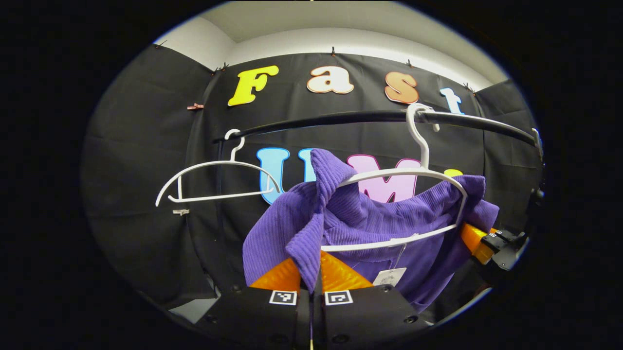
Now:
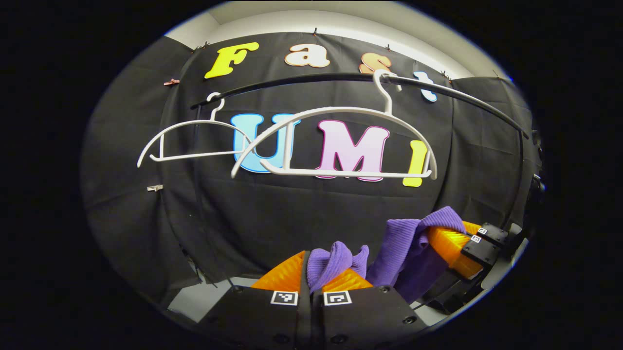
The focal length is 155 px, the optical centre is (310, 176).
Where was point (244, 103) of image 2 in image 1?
[269, 136]
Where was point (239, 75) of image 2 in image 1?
[262, 103]
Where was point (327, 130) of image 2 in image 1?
[356, 165]
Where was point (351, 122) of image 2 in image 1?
[382, 156]
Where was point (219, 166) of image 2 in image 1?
[245, 198]
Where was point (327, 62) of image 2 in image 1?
[351, 87]
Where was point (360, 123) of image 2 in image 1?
[391, 156]
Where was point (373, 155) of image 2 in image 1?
[404, 192]
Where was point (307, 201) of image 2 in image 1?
hidden
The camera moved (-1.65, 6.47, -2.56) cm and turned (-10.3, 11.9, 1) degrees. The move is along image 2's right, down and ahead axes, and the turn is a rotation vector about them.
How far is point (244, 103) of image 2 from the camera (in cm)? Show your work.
Same point in image 1: (269, 136)
Lens distortion: too large to triangulate
Depth by eye ≈ 61.4 cm
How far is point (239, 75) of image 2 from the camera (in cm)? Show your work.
Same point in image 1: (262, 103)
Lens distortion: too large to triangulate
Depth by eye ≈ 57.3 cm
